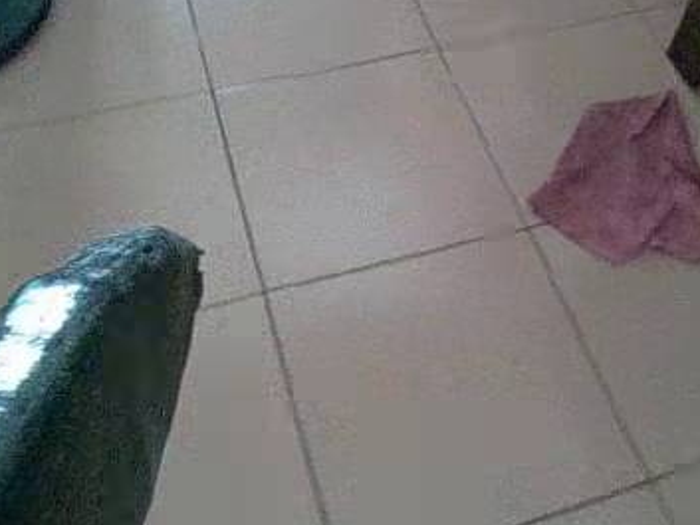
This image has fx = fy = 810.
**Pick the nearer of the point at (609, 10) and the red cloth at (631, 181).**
the red cloth at (631, 181)

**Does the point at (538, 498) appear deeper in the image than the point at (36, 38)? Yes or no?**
no

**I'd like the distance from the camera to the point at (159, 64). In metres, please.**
0.993 meters

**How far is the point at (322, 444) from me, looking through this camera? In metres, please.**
0.749 meters

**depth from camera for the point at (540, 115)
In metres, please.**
0.942 meters

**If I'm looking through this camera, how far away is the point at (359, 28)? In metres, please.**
1.021 meters

